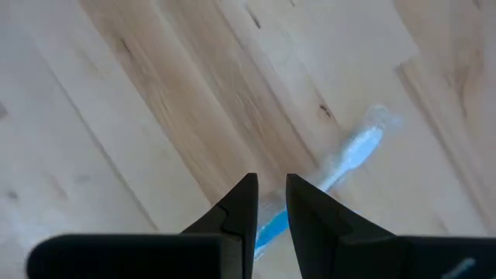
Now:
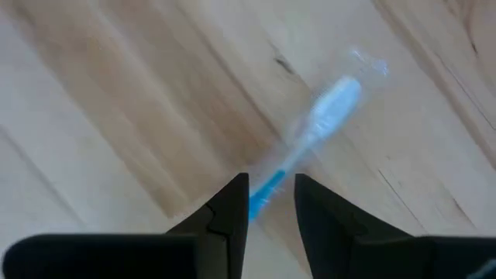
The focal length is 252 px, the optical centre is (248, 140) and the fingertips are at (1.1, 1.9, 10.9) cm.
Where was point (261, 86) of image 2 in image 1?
[307, 124]
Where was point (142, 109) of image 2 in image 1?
[211, 132]
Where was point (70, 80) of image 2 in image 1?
[156, 106]
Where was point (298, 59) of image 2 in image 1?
[338, 108]
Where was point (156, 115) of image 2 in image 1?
[222, 138]
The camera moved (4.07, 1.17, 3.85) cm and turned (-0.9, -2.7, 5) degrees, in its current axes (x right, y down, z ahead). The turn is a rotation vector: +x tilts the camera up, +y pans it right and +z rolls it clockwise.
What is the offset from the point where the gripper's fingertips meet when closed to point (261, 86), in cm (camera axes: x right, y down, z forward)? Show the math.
Match in image 1: (307, 124)
Lens distortion: small
Without the rotation = (307, 124) rotated by (0.9, 2.7, -5) degrees = (318, 114)
Parallax in x = 318 - 261 = 57 px
Pixels from centre = 318 - 248 = 70 px
Depth = (focal length × move right - pixels from centre × move ahead) / parallax = (252 × 4.07 - 70 × 3.85) / 57 = (1025.64 - 269.5) / 57 = 756.14 / 57 = 13.3 cm
Right of the camera = (x - centre x) × depth / focal length = (261 - 248) × 13.3 / 252 = 0.7 cm
Down from the camera = (y - centre y) × depth / focal length = (86 - 140) × 13.3 / 252 = -2.9 cm
From the fingertips = (right, down, depth) - fingertips = (0.7, -2.9, 13.3) - (1.1, 1.9, 10.9) = (-0.4, -4.8, 2.4) cm
Between the fingers? no
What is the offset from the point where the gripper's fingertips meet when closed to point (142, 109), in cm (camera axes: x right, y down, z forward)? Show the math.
Match in image 1: (211, 132)
Lens distortion: small
Without the rotation = (211, 132) rotated by (0.9, 2.7, -5) degrees = (222, 131)
Parallax in x = 222 - 142 = 80 px
Pixels from centre = 222 - 248 = -26 px
Depth = (focal length × move right - pixels from centre × move ahead) / parallax = (252 × 4.07 - (-26) × 3.85) / 80 = (1025.64 - (-100.1)) / 80 = 1125.74 / 80 = 14.1 cm
Right of the camera = (x - centre x) × depth / focal length = (142 - 248) × 14.1 / 252 = -5.9 cm
Down from the camera = (y - centre y) × depth / focal length = (109 - 140) × 14.1 / 252 = -1.7 cm
From the fingertips = (right, down, depth) - fingertips = (-5.9, -1.7, 14.1) - (1.1, 1.9, 10.9) = (-7.0, -3.6, 3.2) cm
Between the fingers? no
